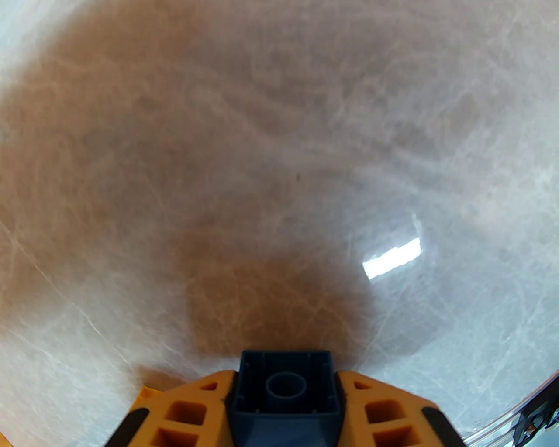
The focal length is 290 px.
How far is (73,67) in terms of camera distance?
7.6cm

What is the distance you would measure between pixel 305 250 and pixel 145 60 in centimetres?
8.4

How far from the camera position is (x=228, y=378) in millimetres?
81

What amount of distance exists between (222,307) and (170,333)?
0.026 metres

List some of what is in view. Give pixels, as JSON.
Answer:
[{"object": "blue lego", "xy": [284, 395]}]

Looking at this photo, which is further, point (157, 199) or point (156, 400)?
point (157, 199)

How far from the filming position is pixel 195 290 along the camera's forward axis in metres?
0.096

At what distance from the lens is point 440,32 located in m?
0.070

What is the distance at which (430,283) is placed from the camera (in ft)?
0.303

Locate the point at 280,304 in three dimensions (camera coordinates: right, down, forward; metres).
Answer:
(0.001, 0.024, 0.096)

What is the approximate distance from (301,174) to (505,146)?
0.259 ft

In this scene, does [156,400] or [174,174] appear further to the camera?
[174,174]

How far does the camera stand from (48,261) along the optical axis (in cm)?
9.7

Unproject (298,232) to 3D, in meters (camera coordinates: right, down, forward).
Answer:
(0.006, 0.000, 0.090)

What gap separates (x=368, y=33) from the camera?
0.073m

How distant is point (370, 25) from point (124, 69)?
3.29 inches

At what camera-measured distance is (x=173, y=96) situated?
3.16 inches
